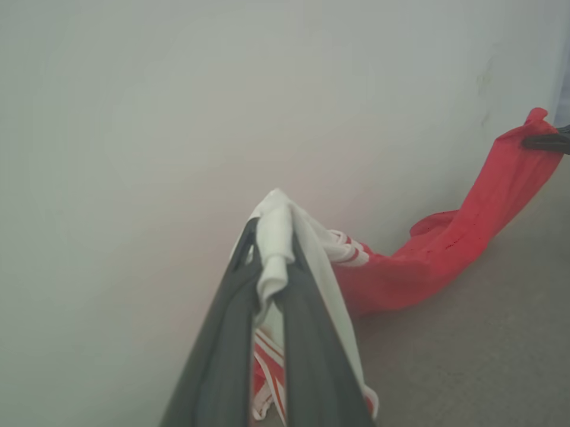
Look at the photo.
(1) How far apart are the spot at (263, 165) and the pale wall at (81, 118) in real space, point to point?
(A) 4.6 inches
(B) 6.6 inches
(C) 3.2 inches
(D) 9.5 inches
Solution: (B)
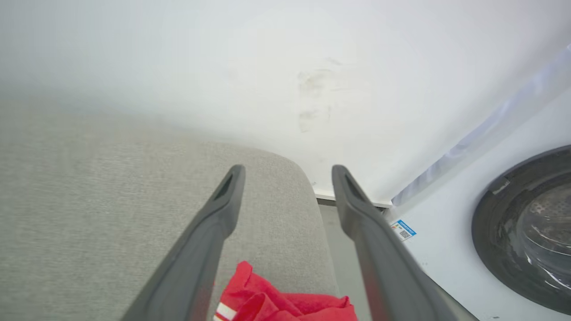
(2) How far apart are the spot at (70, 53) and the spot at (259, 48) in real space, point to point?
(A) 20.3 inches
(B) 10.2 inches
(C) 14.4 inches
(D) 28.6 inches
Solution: (C)
